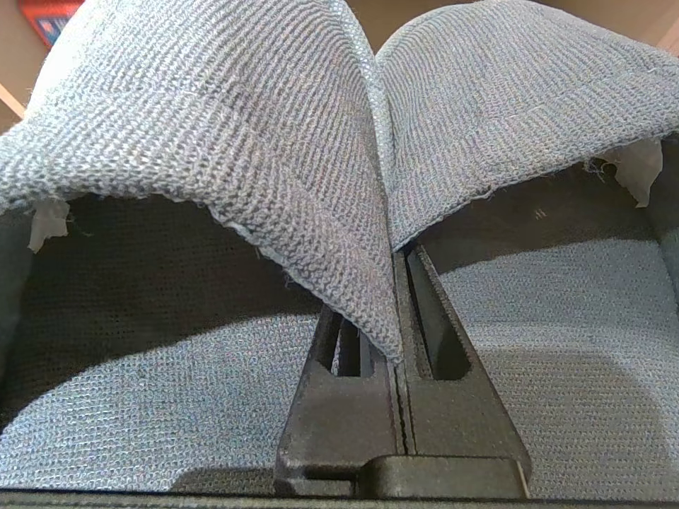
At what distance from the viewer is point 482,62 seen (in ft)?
0.55

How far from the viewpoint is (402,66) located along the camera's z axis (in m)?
0.19

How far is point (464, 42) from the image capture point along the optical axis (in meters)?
0.18

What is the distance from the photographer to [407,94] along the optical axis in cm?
17.4
